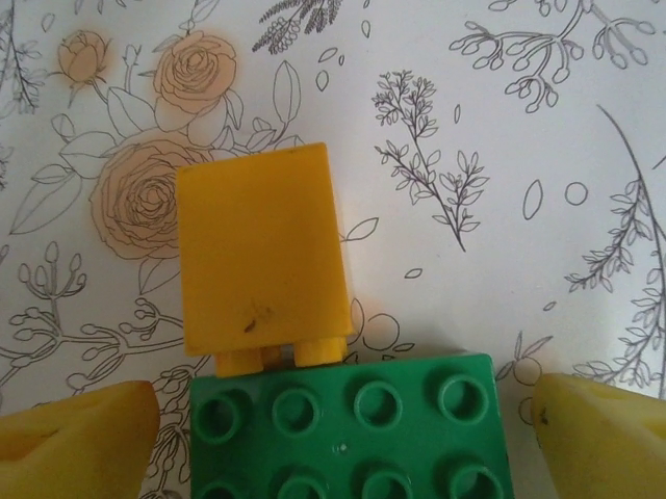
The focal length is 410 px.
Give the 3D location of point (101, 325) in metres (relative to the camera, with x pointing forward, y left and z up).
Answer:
(0.110, 0.065, -0.021)

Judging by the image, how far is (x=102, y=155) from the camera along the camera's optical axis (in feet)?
0.399

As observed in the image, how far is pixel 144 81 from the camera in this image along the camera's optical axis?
12.6cm

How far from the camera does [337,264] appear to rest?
0.248ft

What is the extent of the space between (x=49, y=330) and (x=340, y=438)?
88 mm

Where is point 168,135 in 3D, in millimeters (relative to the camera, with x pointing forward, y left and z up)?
(121, 50, 34)

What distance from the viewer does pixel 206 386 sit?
0.276ft

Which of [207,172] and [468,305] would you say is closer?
[207,172]

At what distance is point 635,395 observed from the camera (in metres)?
0.077

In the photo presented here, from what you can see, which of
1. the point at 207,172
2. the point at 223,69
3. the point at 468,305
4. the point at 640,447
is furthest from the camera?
the point at 223,69

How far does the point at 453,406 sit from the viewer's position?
7.8cm

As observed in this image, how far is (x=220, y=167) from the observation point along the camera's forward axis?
8.2 centimetres

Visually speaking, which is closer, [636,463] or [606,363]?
[636,463]

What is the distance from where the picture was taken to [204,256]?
7.8 cm

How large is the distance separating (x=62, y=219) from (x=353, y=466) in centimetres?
10.6

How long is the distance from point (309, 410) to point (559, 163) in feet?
0.293

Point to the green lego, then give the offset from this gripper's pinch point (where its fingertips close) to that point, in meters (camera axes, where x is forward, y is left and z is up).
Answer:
[349,426], offset (-0.014, -0.001, 0.000)

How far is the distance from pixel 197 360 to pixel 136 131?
71 millimetres
